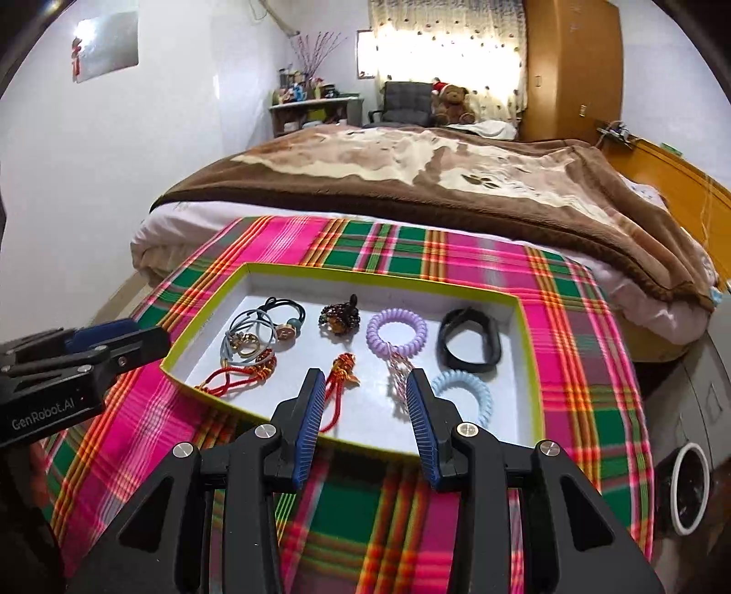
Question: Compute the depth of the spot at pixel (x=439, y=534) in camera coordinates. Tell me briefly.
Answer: Looks like 12.4 cm.

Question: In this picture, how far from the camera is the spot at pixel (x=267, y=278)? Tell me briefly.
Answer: Roughly 28.4 cm from the viewpoint.

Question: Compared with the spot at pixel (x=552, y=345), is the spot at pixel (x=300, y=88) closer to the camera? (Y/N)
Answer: N

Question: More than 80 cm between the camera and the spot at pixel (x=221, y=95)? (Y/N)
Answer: Y

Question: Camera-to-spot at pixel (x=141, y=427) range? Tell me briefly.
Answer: About 16.8 cm.

